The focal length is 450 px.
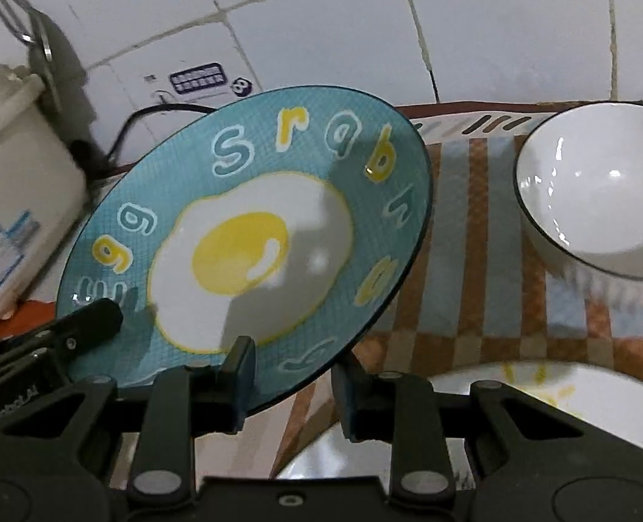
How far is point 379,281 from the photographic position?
153mm

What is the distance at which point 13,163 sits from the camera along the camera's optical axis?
35.3cm

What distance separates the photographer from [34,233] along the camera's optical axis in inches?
14.82

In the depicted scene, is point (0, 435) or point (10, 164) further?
point (10, 164)

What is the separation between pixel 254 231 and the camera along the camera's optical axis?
214 millimetres

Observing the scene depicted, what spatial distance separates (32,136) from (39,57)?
9.0 centimetres

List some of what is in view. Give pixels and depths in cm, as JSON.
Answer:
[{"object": "white bowl", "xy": [630, 194], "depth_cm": 20.7}]

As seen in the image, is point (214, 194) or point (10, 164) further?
point (10, 164)

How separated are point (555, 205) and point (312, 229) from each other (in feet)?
0.41

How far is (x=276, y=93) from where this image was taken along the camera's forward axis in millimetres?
238

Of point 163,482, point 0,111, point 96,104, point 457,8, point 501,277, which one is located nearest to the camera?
point 163,482

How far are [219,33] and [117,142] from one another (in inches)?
8.39

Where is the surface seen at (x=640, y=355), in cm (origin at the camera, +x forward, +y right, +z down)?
(17.3, 15.3, 4.5)

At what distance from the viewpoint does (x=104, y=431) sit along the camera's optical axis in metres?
0.07

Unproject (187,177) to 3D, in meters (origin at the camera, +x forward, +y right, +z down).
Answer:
(0.244, -0.075, -0.047)

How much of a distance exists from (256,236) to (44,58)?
0.36m

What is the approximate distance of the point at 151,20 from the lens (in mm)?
347

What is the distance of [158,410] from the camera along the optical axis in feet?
0.25
